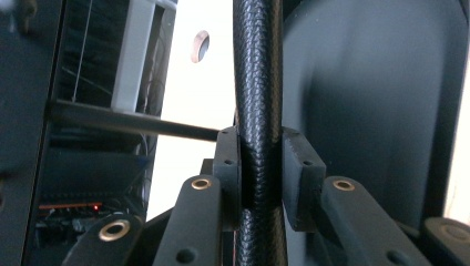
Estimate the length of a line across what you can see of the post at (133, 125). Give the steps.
Actual size ≈ 1.2 cm
Edge pixels: (132, 132), (135, 114)
Size in pixels = √((135 − 132)² + (132 − 114)²) = 18 px
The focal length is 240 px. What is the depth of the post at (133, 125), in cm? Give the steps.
Distance = focal length × actual size / size in pixels = 240 × 1.2 / 18 = 16.0 cm
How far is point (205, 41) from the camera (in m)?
0.334
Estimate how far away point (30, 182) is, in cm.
11.9
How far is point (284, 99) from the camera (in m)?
0.227
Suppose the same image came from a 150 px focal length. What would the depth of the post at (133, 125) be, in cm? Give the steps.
Distance = focal length × actual size / size in pixels = 150 × 1.2 / 18 = 10.0 cm
